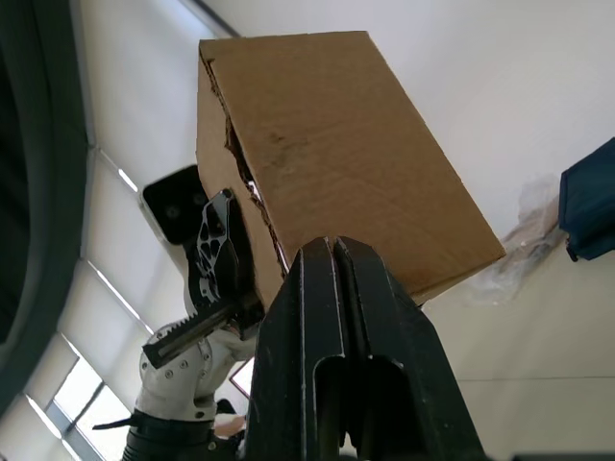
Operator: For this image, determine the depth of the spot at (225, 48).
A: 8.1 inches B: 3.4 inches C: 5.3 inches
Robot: C
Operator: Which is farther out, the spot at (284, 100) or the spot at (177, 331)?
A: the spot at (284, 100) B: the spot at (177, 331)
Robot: B
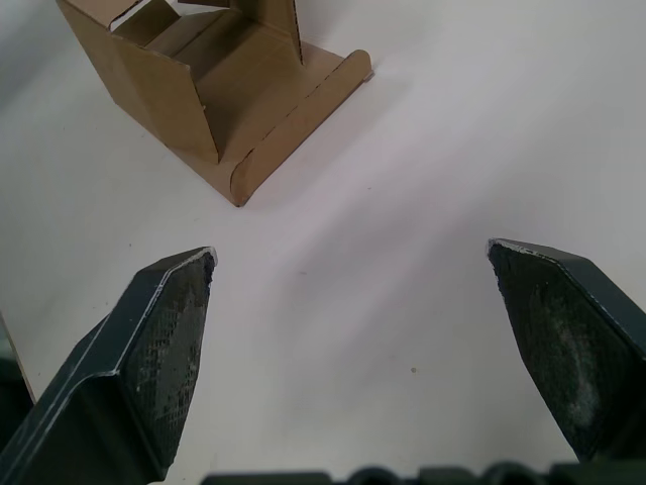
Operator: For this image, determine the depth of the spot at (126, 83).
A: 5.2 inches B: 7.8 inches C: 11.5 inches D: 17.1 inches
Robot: B
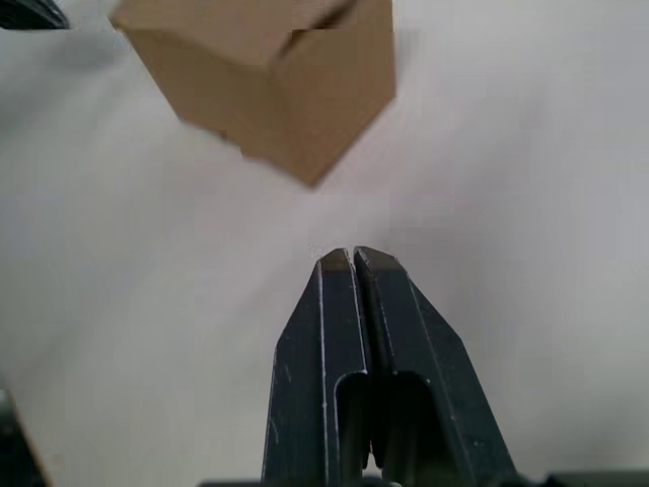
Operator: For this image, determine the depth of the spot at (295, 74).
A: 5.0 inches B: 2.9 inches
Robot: A
